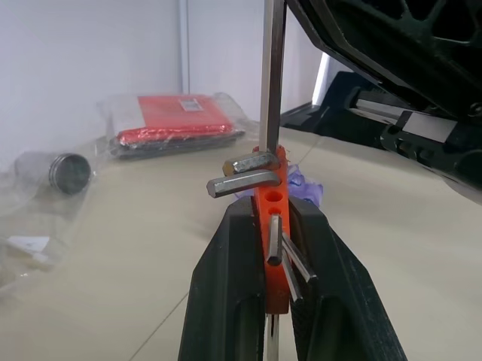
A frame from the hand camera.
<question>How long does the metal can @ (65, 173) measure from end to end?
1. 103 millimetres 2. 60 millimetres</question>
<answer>1</answer>
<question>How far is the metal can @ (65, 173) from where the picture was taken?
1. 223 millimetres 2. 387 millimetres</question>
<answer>2</answer>
